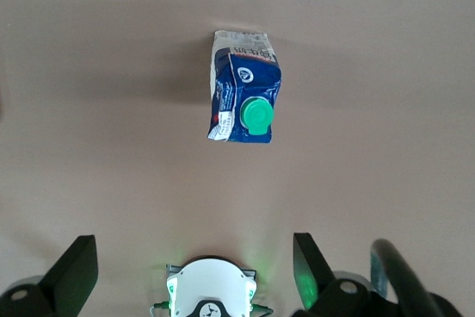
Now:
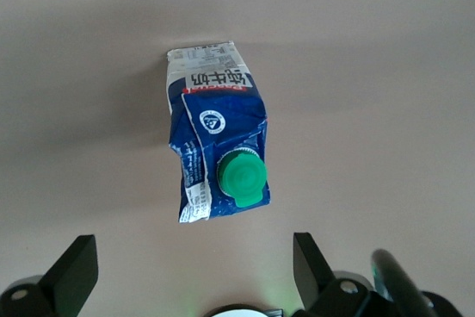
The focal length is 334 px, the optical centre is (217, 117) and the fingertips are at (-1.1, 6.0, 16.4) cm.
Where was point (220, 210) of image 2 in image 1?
[236, 135]
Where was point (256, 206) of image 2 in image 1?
[261, 140]
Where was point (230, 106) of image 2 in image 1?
[258, 68]
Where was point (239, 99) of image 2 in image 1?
[265, 66]
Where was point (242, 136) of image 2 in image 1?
[262, 87]
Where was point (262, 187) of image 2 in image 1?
[268, 125]
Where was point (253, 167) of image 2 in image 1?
[265, 109]
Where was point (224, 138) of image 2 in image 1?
[251, 86]
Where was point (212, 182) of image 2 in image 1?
[237, 113]
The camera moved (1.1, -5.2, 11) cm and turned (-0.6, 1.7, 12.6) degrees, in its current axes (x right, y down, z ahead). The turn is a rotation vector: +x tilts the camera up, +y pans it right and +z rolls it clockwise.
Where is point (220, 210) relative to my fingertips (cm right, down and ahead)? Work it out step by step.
Match in image 1: (236, 135)
Lens distortion: small
Corrected for the turn = (236, 135) rotated by (0.6, -1.7, -12.6) degrees = (229, 128)
Disparity in y = 128 - 210 = -82 px
Pixels from centre = 128 - 117 = 11 px
Depth = (focal length * move down - pixels from centre * move ahead) / disparity = (334 * (-5.2) - 11 * 11) / (-82) = (-1736.8 - 121) / (-82) = -1857.8 / (-82) = 22.7 cm
Right of the camera = (x - centre x) * depth / focal length = (220 - 217) * 22.7 / 334 = 0.2 cm
Down from the camera = (y - centre y) * depth / focal length = (210 - 117) * 22.7 / 334 = 6.3 cm
From the fingertips = (right, down, depth) - fingertips = (0.2, 6.3, 22.7) - (-1.1, 6.0, 16.4) = (1.3, 0.3, 6.3) cm
Between the fingers? no
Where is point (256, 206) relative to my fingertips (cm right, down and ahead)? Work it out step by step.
Match in image 1: (261, 140)
Lens distortion: small
Corrected for the turn = (261, 140) rotated by (0.6, -1.7, -12.6) degrees = (255, 127)
Disparity in y = 127 - 206 = -79 px
Pixels from centre = 127 - 117 = 10 px
Depth = (focal length * move down - pixels from centre * move ahead) / disparity = (334 * (-5.2) - 10 * 11) / (-79) = (-1736.8 - 110) / (-79) = -1846.8 / (-79) = 23.4 cm
Right of the camera = (x - centre x) * depth / focal length = (256 - 217) * 23.4 / 334 = 2.7 cm
Down from the camera = (y - centre y) * depth / focal length = (206 - 117) * 23.4 / 334 = 6.2 cm
From the fingertips = (right, down, depth) - fingertips = (2.7, 6.2, 23.4) - (-1.1, 6.0, 16.4) = (3.8, 0.2, 7.0) cm
Between the fingers? no
